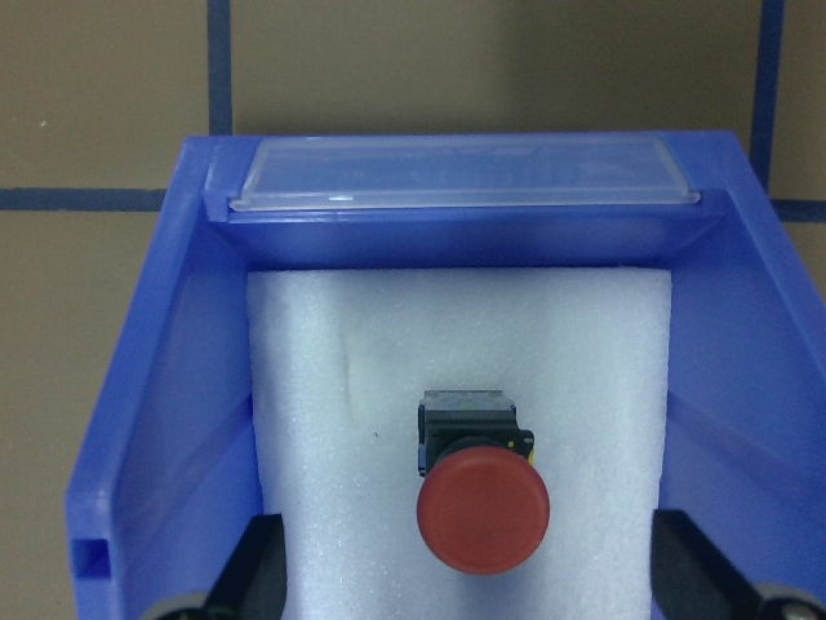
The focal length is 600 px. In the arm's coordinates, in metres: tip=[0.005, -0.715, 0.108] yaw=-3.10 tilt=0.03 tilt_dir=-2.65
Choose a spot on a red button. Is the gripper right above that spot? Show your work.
Red button: at (483, 510)
Spot straight below the gripper: (459, 511)
Error right in the image ~ 0.006 m
Error up in the image ~ 0.000 m
Image right, in the arm's axes = (cos(yaw), sin(yaw)) = (cos(-3.10), sin(-3.10)) = (-0.999, -0.042)
Image up, in the arm's axes = (-sin(yaw), cos(yaw)) = (0.042, -0.999)
Move = error right * image right + error up * image up = 0.006 * (-0.999, -0.042) + 0.000 * (0.042, -0.999) = (-0.006, 0.000) m
Goal = tip + move = (0.005, -0.715) + (-0.006, 0.000) = (-0.001, -0.715) m
Distance to move = sqrt((-0.006)**2 + 0.000**2) = 0.006 m
Lined up (within 0.02 m)? 0.006 < 0.02, so yes
